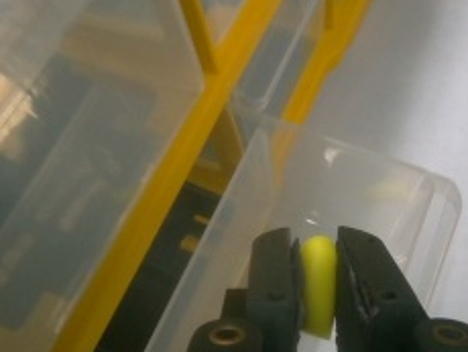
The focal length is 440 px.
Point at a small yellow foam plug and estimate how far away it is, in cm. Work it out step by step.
Position in the image: (320, 249)
Edges: (319, 237), (319, 336)
Apparent size = 336 − 237 = 99 px
True size ≈ 2.1 cm
Depth = focal length × true size / apparent size = 440 × 2.1 / 99 = 9.3 cm
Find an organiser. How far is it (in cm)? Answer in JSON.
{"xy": [35, 131], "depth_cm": 9.8}
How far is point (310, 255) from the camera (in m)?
0.092
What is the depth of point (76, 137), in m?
0.111
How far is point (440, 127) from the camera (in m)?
0.275
